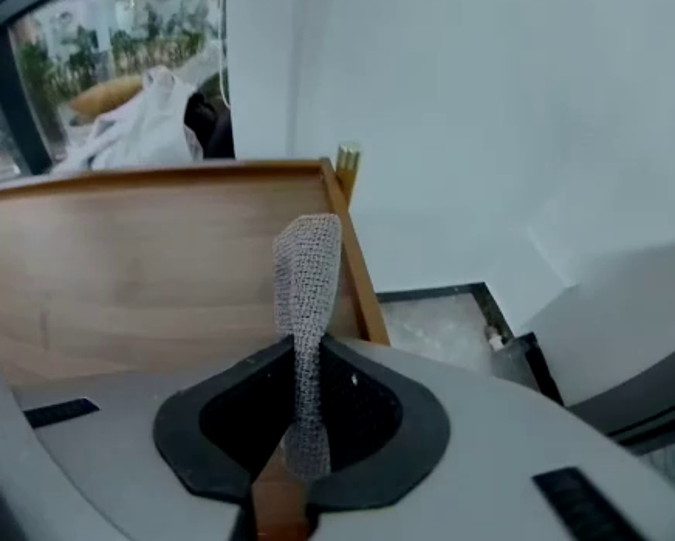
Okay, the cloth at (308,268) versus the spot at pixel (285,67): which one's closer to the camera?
cloth at (308,268)

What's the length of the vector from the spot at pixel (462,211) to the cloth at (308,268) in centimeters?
61.0

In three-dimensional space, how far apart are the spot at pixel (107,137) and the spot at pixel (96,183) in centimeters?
38.3

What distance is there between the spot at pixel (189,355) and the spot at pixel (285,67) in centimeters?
36.8

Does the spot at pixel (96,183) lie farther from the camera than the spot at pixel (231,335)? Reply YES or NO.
YES

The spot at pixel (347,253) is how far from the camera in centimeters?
16.5

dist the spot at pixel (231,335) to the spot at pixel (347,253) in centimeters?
9.5

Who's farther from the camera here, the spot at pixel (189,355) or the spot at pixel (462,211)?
spot at pixel (462,211)

